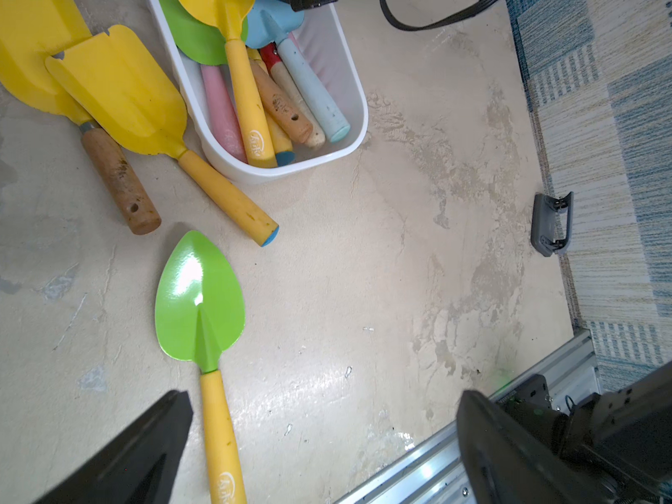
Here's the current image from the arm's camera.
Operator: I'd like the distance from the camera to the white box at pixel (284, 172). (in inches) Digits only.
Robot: 9.0
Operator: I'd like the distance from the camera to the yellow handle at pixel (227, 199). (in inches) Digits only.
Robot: 9.6
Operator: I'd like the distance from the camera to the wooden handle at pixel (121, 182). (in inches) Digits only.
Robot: 7.9
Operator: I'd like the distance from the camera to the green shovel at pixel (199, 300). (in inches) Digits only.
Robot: 9.3
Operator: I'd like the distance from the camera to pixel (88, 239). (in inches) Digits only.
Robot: 8.2
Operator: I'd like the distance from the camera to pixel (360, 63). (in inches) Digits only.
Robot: 14.5
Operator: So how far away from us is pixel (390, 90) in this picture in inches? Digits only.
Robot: 15.4
